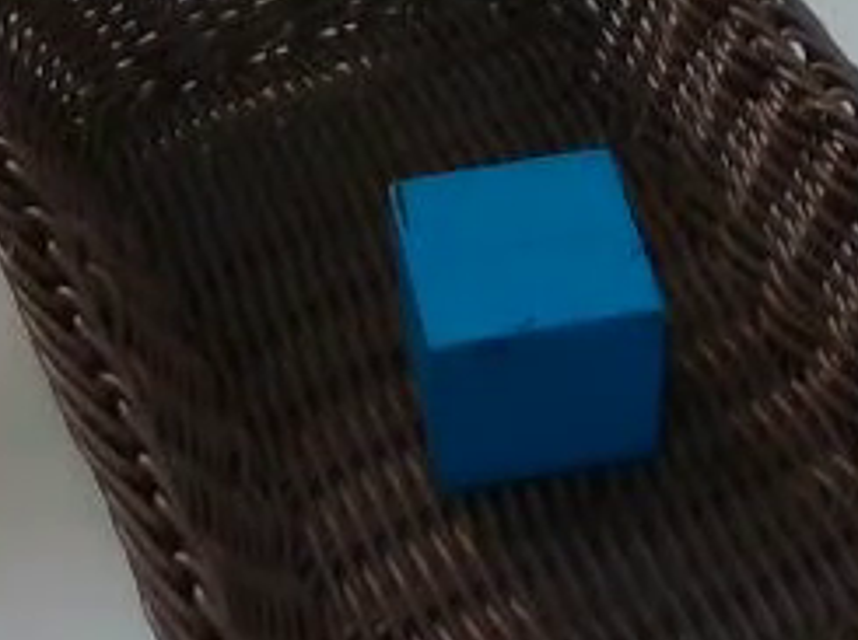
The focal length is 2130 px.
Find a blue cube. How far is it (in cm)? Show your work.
Position in the image: (530, 313)
Opposite edges: (508, 161), (560, 474)
Size in the image = sqrt((560 - 508)^2 + (474 - 161)^2) = 317 px
Actual size ≈ 7.1 cm
Depth = focal length * actual size / size in the image = 2130 * 7.1 / 317 = 47.7 cm
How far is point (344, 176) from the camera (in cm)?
54.3
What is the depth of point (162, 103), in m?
0.560
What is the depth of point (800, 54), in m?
0.494
